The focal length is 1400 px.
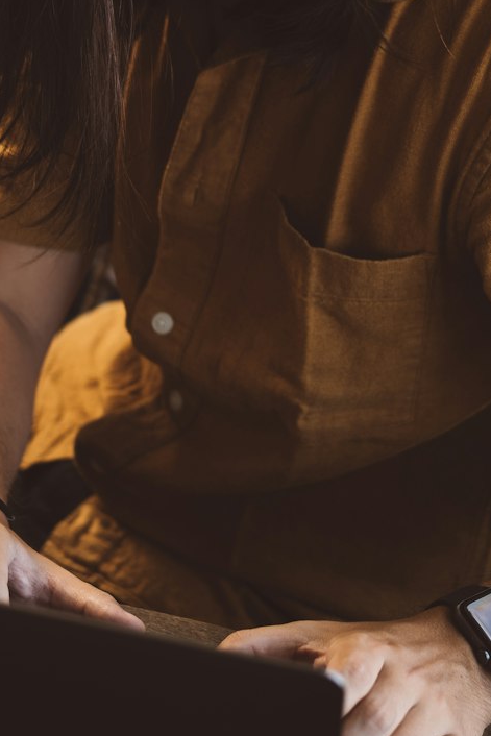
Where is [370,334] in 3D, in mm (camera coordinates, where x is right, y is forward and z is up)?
(100, 1108, 27)

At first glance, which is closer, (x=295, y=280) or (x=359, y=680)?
(x=359, y=680)

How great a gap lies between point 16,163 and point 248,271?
9.7 inches

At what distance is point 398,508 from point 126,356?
1.12 feet

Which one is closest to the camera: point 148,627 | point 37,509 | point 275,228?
point 148,627

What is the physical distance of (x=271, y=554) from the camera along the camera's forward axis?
125 centimetres

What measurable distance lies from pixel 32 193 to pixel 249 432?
30cm

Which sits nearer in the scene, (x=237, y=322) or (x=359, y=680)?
(x=359, y=680)

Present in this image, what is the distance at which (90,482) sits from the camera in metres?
1.39

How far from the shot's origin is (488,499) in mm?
1205

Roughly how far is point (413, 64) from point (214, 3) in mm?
213

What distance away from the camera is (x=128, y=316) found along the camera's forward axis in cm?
128

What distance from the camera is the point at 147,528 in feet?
4.36

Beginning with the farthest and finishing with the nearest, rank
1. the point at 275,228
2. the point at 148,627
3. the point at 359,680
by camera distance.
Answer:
1. the point at 275,228
2. the point at 148,627
3. the point at 359,680

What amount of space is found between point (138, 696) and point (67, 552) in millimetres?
730

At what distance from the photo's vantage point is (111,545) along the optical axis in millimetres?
1342

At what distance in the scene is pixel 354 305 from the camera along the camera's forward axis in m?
1.10

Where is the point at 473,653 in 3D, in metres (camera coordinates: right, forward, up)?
(0.15, 0.90, -0.18)

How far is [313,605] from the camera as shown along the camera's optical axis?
1.23 metres

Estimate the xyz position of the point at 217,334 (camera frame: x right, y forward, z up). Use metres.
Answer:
(-0.02, 1.19, 0.03)

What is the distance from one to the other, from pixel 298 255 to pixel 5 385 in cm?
35

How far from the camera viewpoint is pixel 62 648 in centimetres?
64

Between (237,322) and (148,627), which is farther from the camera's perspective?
(237,322)
